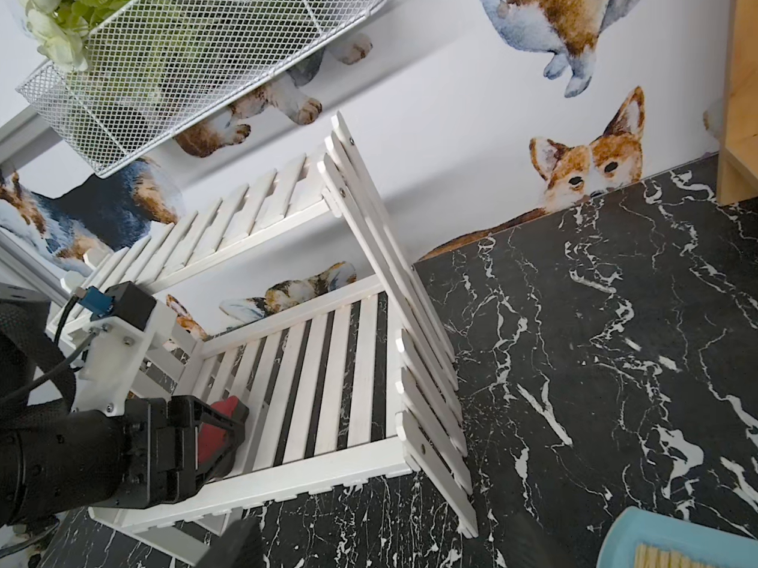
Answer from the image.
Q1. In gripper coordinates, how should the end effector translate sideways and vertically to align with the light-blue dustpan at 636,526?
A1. Right by 190 mm, down by 187 mm.

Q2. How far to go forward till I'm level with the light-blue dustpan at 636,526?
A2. 144 mm.

